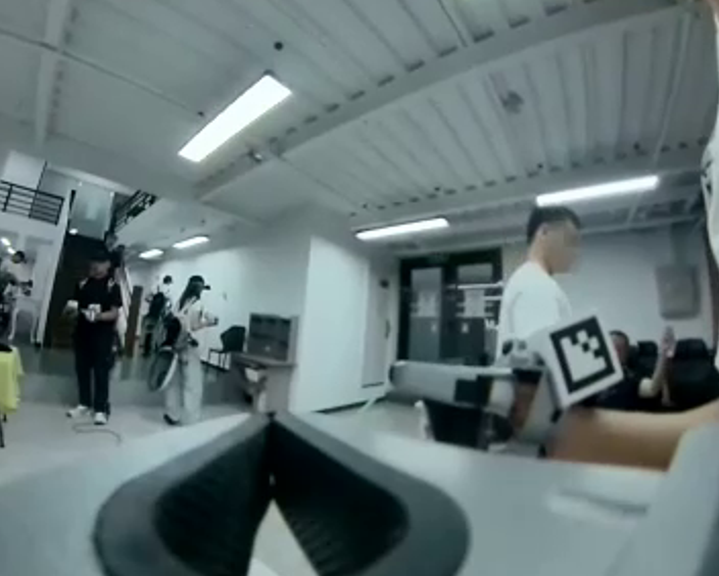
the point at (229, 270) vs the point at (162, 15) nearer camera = point at (162, 15)
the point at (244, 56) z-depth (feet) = 5.7
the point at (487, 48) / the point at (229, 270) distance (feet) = 15.1
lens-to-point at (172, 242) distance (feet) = 17.2
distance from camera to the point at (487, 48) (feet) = 5.6
